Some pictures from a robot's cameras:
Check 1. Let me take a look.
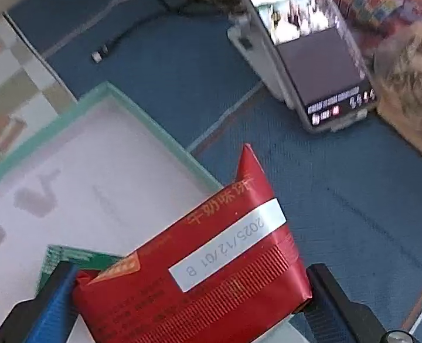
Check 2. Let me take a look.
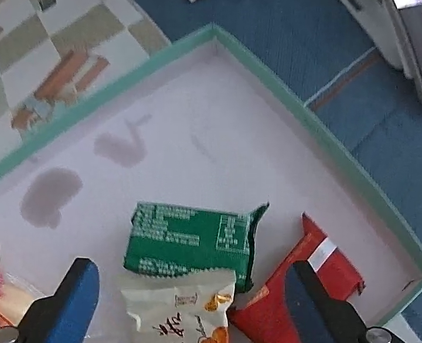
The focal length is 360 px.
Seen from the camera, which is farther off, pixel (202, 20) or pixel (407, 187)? pixel (202, 20)
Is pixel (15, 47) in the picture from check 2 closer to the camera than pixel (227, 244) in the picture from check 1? No.
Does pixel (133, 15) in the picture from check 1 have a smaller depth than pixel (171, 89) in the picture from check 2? No.
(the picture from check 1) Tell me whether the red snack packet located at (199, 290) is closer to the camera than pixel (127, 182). Yes.
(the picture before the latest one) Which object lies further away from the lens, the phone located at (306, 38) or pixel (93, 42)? pixel (93, 42)
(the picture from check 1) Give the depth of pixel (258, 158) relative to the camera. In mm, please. 279
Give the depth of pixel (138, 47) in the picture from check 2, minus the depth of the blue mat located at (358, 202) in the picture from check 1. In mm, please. 47
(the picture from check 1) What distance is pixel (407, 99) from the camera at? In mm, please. 262
